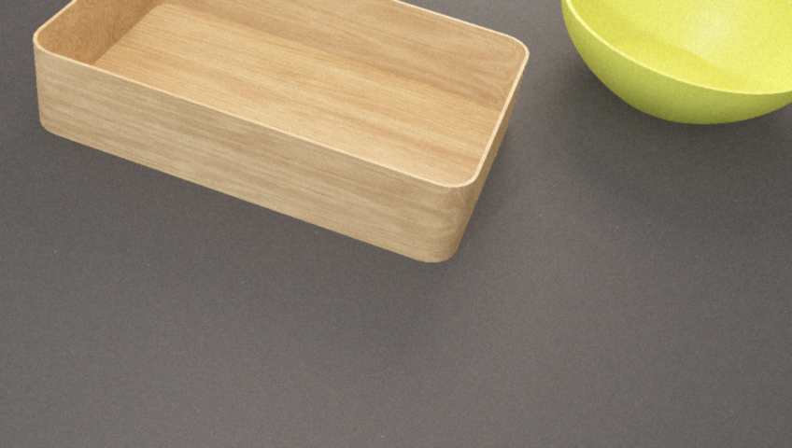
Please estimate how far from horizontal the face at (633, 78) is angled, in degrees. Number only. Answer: 68
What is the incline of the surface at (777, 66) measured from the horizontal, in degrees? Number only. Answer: 48
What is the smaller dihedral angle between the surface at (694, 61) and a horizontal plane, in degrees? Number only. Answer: 0
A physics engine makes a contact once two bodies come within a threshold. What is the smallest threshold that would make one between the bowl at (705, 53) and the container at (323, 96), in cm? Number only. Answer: 6.7
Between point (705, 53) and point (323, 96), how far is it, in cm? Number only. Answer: 40.7
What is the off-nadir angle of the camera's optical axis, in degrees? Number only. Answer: 48
